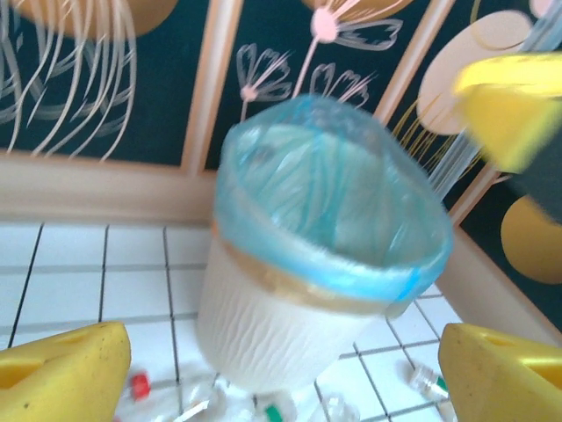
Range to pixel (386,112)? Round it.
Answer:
Measured from the camera, pixel (386,112) is 0.70 metres away.
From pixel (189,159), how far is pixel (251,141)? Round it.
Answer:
The distance from pixel (189,159) to pixel (251,141) is 0.27 metres.
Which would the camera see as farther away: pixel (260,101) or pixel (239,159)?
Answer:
Between pixel (260,101) and pixel (239,159), the object deeper in the scene is pixel (260,101).
